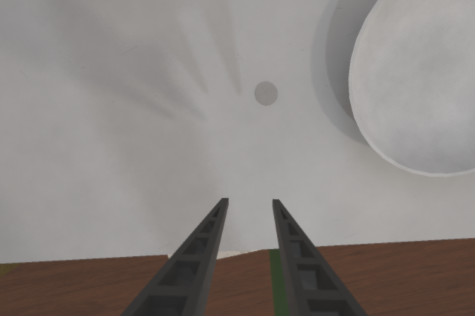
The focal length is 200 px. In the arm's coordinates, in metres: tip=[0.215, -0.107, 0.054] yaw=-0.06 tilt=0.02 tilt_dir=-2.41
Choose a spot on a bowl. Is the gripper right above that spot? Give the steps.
Bowl: at (441, 64)
Spot straight below the gripper: (252, 159)
Gap right in the picture ≈ 0.172 m
Gap up in the picture ≈ 0.099 m
Picture right, in the arm's axes = (cos(yaw), sin(yaw)) = (cos(-0.06), sin(-0.06)) = (0.998, -0.060)
Picture up, in the arm's axes = (-sin(yaw), cos(yaw)) = (0.060, 0.998)
Move = gap right × picture right + gap up × picture up = 0.172 × (0.998, -0.060) + 0.099 × (0.060, 0.998) = (0.178, 0.088) m
New position = tip + move = (0.215, -0.107) + (0.178, 0.088) = (0.393, -0.019) m
Length of the move = √(0.178² + 0.088²) = 0.199 m
Lined up (within 0.02 m)? 0.199 ≥ 0.02, so no
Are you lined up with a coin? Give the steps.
Coin: at (266, 93)
Spot straight below the gripper: (252, 159)
Gap right in the picture ≈ 0.011 m
Gap up in the picture ≈ 0.067 m
Picture right, in the arm's axes = (cos(yaw), sin(yaw)) = (cos(-0.06), sin(-0.06)) = (0.998, -0.060)
Picture up, in the arm's axes = (-sin(yaw), cos(yaw)) = (0.060, 0.998)
Move = gap right × picture right + gap up × picture up = 0.011 × (0.998, -0.060) + 0.067 × (0.060, 0.998) = (0.015, 0.066) m
New position = tip + move = (0.215, -0.107) + (0.015, 0.066) = (0.230, -0.041) m
Length of the move = √(0.015² + 0.066²) = 0.068 m
Lined up (within 0.02 m)? 0.068 ≥ 0.02, so no
